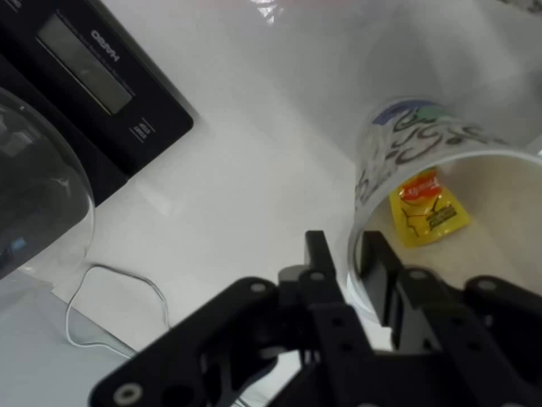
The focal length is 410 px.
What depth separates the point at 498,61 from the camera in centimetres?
23.0

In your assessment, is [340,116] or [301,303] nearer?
[301,303]

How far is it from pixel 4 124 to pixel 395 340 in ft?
0.68

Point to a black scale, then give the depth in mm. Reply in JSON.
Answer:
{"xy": [132, 113], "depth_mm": 231}

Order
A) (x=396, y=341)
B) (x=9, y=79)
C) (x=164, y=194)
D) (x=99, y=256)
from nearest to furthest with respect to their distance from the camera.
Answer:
(x=396, y=341)
(x=9, y=79)
(x=164, y=194)
(x=99, y=256)

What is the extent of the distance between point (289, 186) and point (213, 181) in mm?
50

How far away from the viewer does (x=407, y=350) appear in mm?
117

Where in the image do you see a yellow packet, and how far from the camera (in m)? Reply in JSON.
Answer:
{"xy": [429, 212], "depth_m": 0.216}

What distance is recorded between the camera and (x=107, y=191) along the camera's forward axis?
0.805 feet

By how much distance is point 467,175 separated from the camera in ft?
0.72

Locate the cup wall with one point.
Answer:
(409,135)

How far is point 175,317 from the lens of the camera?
0.33m

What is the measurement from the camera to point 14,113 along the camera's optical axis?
21.1 cm

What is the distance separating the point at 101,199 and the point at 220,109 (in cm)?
8.9

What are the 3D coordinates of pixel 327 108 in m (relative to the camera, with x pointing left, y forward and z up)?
(-0.033, 0.245, 0.056)

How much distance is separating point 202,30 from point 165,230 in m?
0.13

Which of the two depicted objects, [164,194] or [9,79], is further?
[164,194]

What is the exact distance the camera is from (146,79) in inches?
8.79

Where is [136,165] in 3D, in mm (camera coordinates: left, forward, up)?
(80, 246, 22)

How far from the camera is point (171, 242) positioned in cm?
29.3
